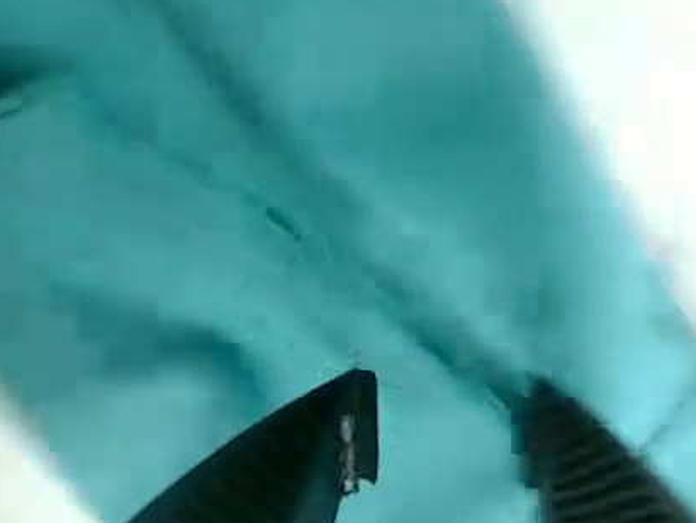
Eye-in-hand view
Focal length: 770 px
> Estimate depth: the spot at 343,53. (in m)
0.145 metres
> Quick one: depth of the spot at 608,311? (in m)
0.159 metres
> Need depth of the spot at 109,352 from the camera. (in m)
0.162 metres
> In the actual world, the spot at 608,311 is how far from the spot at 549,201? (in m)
0.027 metres
